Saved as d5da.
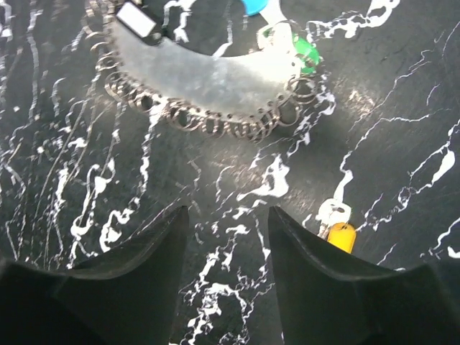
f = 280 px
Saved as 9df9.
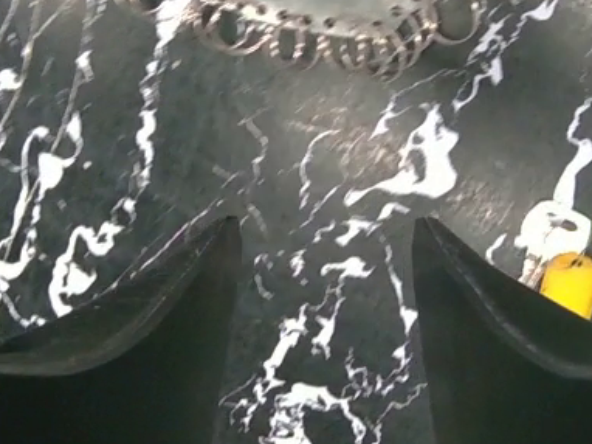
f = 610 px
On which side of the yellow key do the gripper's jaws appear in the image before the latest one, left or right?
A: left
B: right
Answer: A: left
